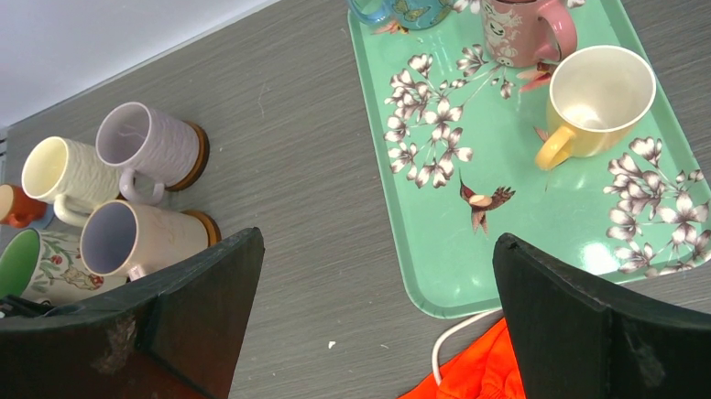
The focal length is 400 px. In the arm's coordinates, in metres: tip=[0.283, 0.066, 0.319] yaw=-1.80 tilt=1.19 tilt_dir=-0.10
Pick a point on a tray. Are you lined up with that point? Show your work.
Tray: pixel (618, 212)
Where the gripper would land, going straight down: (470, 285)
Gap right in the image ≈ 0.154 m
Gap up in the image ≈ 0.068 m
Image right, in the arm's axes = (cos(yaw), sin(yaw)) = (cos(-1.80), sin(-1.80)) = (-0.227, -0.974)
Image up, in the arm's axes = (-sin(yaw), cos(yaw)) = (0.974, -0.227)
Move = gap right × image right + gap up × image up = 0.154 × (-0.227, -0.974) + 0.068 × (0.974, -0.227) = (0.031, -0.165) m
Goal = tip + move = (0.283, 0.066) + (0.031, -0.165) = (0.314, -0.099) m
Length of the move = √(0.031² + (-0.165)²) = 0.168 m
Lined up (within 0.02 m)? 0.168 ≥ 0.02, so no
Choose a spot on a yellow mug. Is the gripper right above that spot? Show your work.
Yellow mug: pixel (603, 81)
Where the gripper would land, going straight down: (470, 285)
Gap right in the image ≈ 0.144 m
Gap up in the image ≈ 0.178 m
Image right, in the arm's axes = (cos(yaw), sin(yaw)) = (cos(-1.80), sin(-1.80)) = (-0.227, -0.974)
Image up, in the arm's axes = (-sin(yaw), cos(yaw)) = (0.974, -0.227)
Move = gap right × image right + gap up × image up = 0.144 × (-0.227, -0.974) + 0.178 × (0.974, -0.227) = (0.141, -0.181) m
Goal = tip + move = (0.283, 0.066) + (0.141, -0.181) = (0.424, -0.115) m
Length of the move = √(0.141² + (-0.181)²) = 0.229 m
Lined up (within 0.02 m)? 0.229 ≥ 0.02, so no
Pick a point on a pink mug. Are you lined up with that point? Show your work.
Pink mug: pixel (530, 31)
Where the gripper would land, going straight down: (470, 285)
Gap right in the image ≈ 0.086 m
Gap up in the image ≈ 0.239 m
Image right, in the arm's axes = (cos(yaw), sin(yaw)) = (cos(-1.80), sin(-1.80)) = (-0.227, -0.974)
Image up, in the arm's axes = (-sin(yaw), cos(yaw)) = (0.974, -0.227)
Move = gap right × image right + gap up × image up = 0.086 × (-0.227, -0.974) + 0.239 × (0.974, -0.227) = (0.213, -0.138) m
Goal = tip + move = (0.283, 0.066) + (0.213, -0.138) = (0.496, -0.072) m
Length of the move = √(0.213² + (-0.138)²) = 0.254 m
Lined up (within 0.02 m)? 0.254 ≥ 0.02, so no
